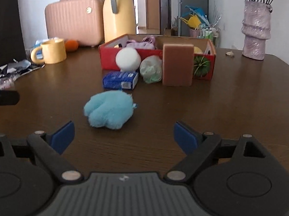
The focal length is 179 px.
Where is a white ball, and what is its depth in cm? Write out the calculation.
Position in the image: (128, 59)
Edge pixels: (115, 59), (141, 59)
Size in the image = 141 - 115 = 26 px
Real size ≈ 6.4 cm
Distance from the camera = focal length * real size / size in the image = 179 * 6.4 / 26 = 44.1 cm
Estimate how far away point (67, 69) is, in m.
0.55
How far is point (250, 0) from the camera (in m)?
0.52
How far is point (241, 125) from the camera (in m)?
0.26
